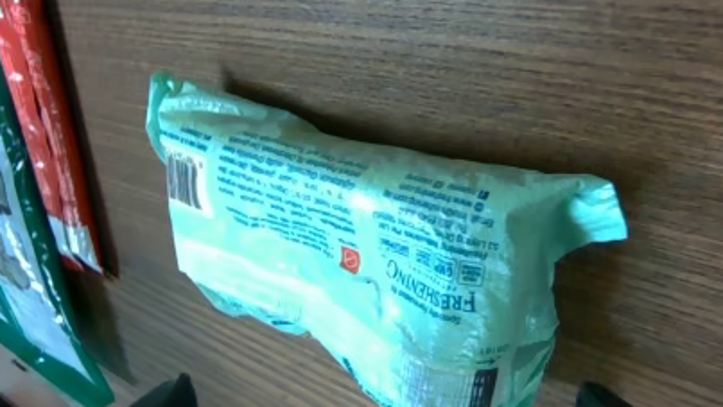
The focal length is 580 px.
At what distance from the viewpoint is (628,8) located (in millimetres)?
96

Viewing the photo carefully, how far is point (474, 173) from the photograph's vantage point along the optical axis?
0.341ft

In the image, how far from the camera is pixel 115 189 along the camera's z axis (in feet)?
0.756

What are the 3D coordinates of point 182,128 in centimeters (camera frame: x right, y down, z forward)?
(-4.4, -1.9, 14.4)

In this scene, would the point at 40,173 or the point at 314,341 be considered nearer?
the point at 314,341

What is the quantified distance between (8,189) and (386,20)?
198 mm

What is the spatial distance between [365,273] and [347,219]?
1.1 centimetres

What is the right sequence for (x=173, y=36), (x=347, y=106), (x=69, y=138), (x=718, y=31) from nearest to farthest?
(x=718, y=31)
(x=347, y=106)
(x=173, y=36)
(x=69, y=138)

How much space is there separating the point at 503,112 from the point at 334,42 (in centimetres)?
4.4

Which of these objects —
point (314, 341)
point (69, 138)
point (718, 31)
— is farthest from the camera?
point (69, 138)

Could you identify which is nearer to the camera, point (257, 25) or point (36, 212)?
point (257, 25)

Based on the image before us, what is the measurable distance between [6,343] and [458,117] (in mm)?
340

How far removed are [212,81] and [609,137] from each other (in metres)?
0.111

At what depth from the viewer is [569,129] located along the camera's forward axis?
11.1cm

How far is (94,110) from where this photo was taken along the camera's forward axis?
0.706ft

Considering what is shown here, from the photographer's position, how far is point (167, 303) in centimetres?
24.4

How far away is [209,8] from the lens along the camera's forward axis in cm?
15.7

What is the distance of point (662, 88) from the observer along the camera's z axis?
98mm

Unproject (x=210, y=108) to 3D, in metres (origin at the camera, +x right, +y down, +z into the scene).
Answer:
(-0.037, -0.024, 0.146)

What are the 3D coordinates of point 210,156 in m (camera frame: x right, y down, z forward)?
(-0.035, -0.011, 0.138)

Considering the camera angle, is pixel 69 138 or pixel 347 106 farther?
pixel 69 138

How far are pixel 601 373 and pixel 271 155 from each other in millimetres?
89

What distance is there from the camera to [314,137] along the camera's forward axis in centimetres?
13.1
